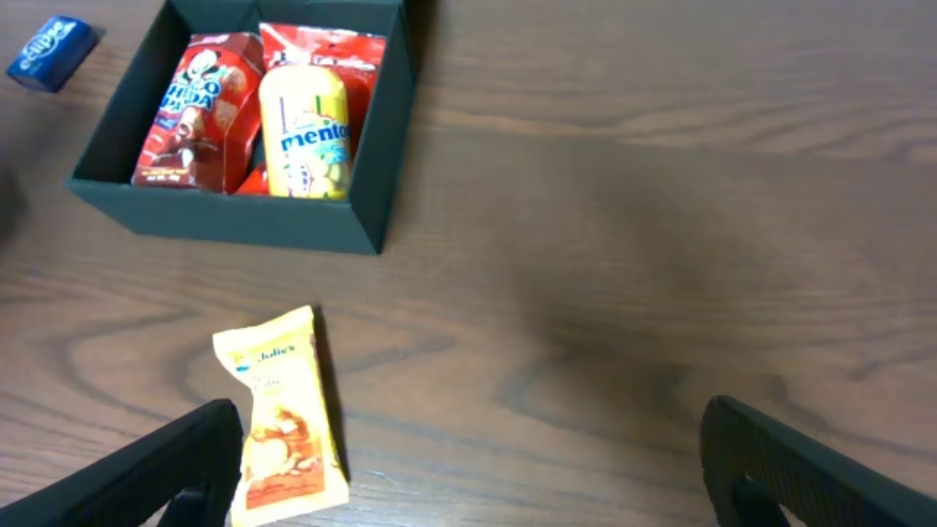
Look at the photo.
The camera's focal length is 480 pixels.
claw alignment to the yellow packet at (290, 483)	4.1 in left / 6.5 in down
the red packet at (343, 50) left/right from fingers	3.9 in left
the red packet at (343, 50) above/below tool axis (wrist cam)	2.7 in up
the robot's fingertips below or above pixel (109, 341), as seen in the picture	below
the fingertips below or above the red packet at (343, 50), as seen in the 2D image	below
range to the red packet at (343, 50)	15.0 in
